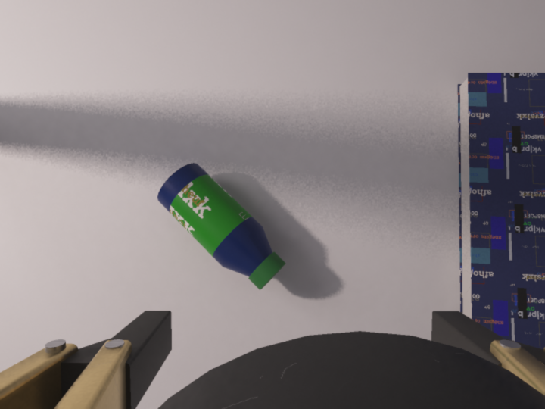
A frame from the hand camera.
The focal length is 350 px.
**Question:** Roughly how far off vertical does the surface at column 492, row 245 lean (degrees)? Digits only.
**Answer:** 90

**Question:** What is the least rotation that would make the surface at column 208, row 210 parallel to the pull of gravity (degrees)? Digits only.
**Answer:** 81

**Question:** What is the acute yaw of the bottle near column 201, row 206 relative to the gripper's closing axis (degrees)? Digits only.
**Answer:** 44

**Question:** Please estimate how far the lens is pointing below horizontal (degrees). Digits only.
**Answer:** 80

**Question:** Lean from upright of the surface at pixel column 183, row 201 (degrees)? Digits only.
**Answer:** 77

